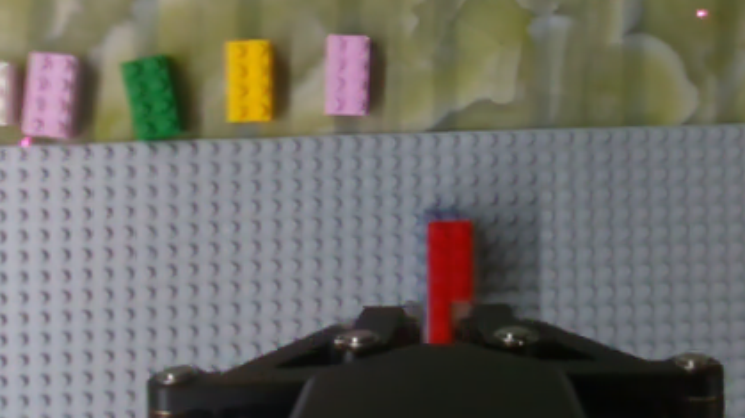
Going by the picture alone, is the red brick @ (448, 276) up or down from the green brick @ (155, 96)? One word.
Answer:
Down
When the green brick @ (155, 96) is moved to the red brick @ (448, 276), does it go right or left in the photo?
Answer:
Right
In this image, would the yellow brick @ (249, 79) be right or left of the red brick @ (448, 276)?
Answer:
Left
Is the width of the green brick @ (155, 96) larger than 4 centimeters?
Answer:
No
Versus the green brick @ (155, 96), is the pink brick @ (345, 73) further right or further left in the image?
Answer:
Right
